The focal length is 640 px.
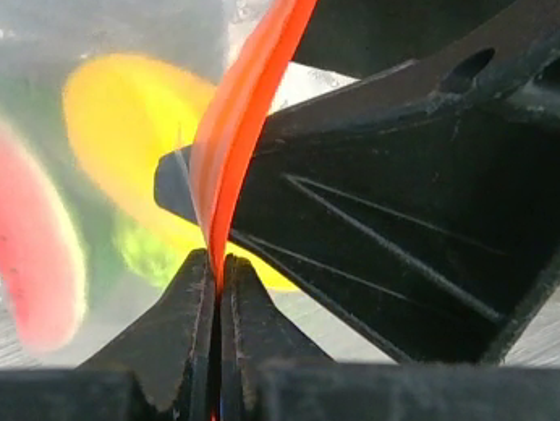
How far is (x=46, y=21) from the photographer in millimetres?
341

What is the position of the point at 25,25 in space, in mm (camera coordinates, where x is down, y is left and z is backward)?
(-103, 141, -338)

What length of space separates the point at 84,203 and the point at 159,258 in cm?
5.3

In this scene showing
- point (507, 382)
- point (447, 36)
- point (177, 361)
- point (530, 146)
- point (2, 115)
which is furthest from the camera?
point (2, 115)

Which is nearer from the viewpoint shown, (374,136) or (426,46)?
(374,136)

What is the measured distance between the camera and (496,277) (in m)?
0.118

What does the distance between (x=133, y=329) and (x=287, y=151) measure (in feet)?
0.161

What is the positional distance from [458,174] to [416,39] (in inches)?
3.39

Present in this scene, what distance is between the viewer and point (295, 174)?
0.129 m

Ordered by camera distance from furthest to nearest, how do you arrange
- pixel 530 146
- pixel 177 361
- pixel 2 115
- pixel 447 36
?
1. pixel 2 115
2. pixel 447 36
3. pixel 530 146
4. pixel 177 361

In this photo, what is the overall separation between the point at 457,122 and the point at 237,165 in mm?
44

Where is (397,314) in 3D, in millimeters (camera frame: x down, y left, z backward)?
(21, -24, -134)

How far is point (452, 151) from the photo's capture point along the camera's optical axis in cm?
11.1

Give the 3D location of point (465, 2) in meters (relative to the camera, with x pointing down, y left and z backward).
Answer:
(-0.057, -0.050, -0.177)

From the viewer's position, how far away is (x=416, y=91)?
0.339ft

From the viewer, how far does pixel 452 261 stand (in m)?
0.122

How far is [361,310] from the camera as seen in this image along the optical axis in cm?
13.6

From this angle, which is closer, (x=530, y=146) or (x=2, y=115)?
(x=530, y=146)

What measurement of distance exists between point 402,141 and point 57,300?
0.979 feet

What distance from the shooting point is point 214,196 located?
132 mm

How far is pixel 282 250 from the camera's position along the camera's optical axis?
0.142 meters

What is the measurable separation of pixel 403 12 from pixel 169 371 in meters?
0.138

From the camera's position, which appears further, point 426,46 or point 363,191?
point 426,46
